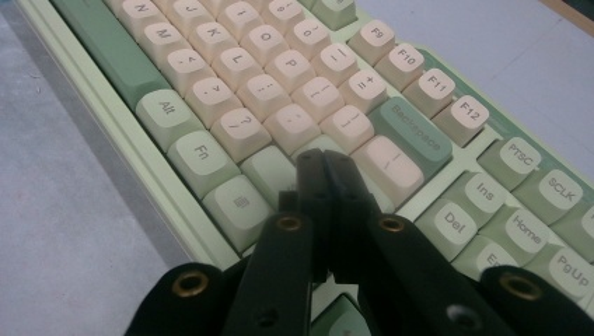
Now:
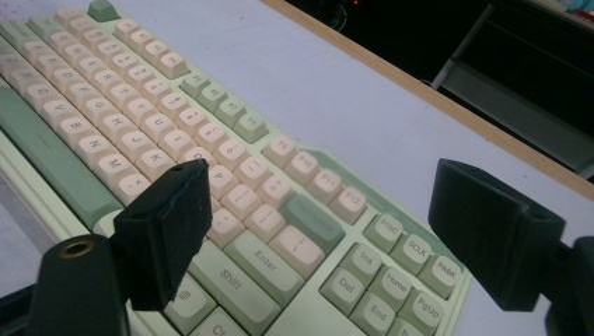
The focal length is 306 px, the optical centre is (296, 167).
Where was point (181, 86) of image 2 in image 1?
out of view
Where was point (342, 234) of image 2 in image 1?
[450, 157]
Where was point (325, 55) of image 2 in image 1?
out of view
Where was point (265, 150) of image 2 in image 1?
[352, 40]
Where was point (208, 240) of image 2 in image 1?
[271, 143]
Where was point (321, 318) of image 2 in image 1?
hidden
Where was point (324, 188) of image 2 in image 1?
[430, 93]
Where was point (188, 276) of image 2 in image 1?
[247, 180]
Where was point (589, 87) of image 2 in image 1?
out of view
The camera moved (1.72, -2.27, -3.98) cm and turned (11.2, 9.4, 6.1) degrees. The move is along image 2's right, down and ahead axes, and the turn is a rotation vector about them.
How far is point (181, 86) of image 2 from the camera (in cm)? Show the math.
In image 1: out of view, so can't triangulate
Estimated depth ≈ 22.5 cm
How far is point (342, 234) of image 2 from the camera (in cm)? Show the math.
In image 1: (450, 157)
Lens distortion: small
With the camera's turn undone = (450, 157) rotated by (-11.2, -9.4, -6.1) degrees = (394, 203)
Shift in x = 394 - 342 = 52 px
Pixels from centre = 394 - 296 = 98 px
Depth = (focal length * move right - pixels from centre * move ahead) / shift = (306 * 1.72 - 98 * (-3.98)) / 52 = (526.32 - (-390.04)) / 52 = 916.36 / 52 = 17.6 cm
